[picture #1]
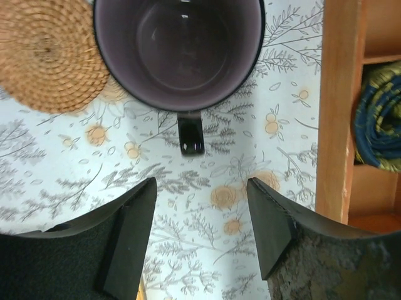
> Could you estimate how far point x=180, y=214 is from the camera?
About 26.6 centimetres
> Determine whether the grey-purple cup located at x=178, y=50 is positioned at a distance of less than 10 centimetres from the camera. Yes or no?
No
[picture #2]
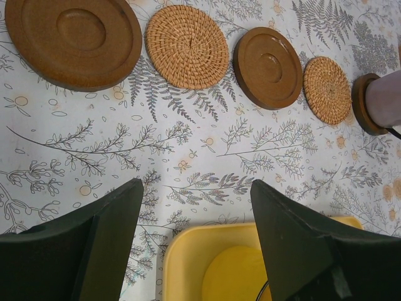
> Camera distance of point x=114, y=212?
About 10.1 centimetres
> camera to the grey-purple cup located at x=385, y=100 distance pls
About 37.0 centimetres
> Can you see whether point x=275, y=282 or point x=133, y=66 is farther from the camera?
Point x=133, y=66
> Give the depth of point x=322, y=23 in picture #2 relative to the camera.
About 39.2 centimetres
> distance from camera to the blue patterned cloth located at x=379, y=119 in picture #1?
About 20.1 centimetres
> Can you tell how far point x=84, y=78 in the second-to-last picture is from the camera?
About 21.4 centimetres
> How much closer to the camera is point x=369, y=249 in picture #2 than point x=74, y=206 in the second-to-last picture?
21.2 centimetres
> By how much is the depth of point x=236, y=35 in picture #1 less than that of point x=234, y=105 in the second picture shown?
11.9 centimetres
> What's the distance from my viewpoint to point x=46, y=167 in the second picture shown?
About 20.0 centimetres
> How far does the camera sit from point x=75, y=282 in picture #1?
About 6.1 centimetres
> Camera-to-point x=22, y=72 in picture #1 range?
About 21.0 centimetres
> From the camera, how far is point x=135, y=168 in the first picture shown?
About 24.8 centimetres
